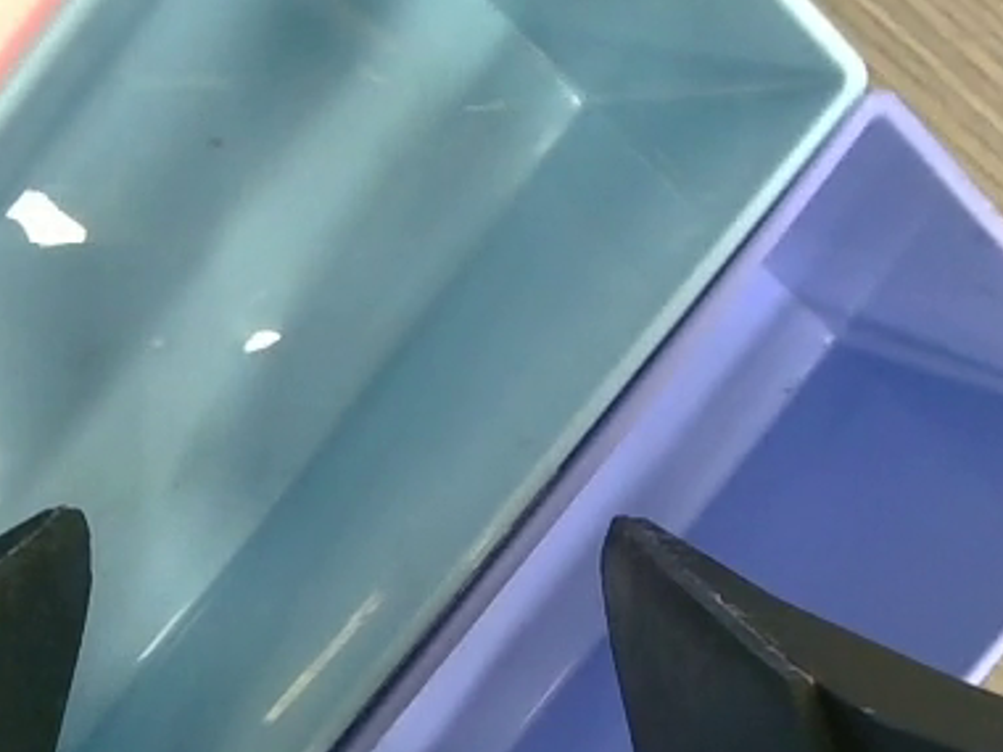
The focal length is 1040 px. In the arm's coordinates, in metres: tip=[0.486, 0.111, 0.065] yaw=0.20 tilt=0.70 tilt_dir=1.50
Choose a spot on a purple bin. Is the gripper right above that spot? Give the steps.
Purple bin: pixel (859, 571)
Spot straight below the gripper: (340, 535)
Error right in the picture ≈ 0.087 m
Error up in the picture ≈ -0.012 m
Picture right, in the arm's axes = (cos(yaw), sin(yaw)) = (cos(0.20), sin(0.20)) = (0.980, 0.199)
Picture up, in the arm's axes = (-sin(yaw), cos(yaw)) = (-0.199, 0.980)
Move = error right * picture right + error up * picture up = 0.087 * (0.980, 0.199) + (-0.012) * (-0.199, 0.980) = (0.088, 0.006) m
Target = tip + move = (0.486, 0.111) + (0.088, 0.006) = (0.574, 0.117) m
Length of the move = sqrt(0.088^2 + 0.006^2) = 0.088 m
Lined up (within 0.02 m)? 0.088 >= 0.02, so no
